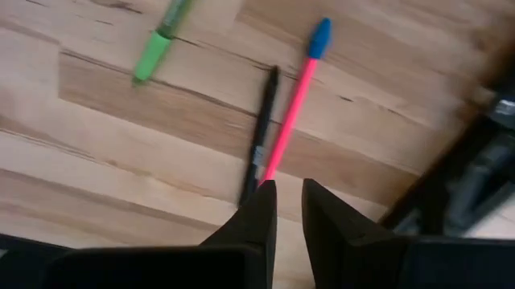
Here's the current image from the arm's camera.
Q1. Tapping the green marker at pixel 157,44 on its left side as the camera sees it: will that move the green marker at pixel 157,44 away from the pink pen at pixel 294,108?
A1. No

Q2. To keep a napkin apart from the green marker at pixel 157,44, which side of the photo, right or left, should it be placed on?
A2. Right

